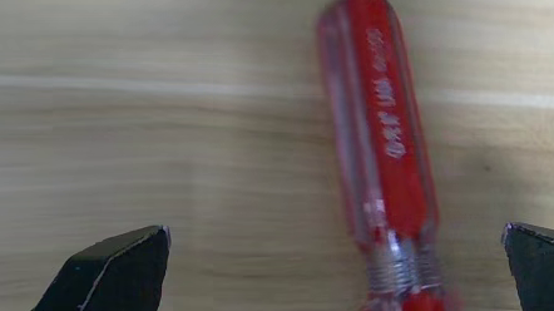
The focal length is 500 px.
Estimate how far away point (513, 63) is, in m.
0.140
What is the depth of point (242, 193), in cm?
12.7
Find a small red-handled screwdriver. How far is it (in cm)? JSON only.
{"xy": [389, 164], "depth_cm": 11.5}
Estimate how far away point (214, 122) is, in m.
0.132
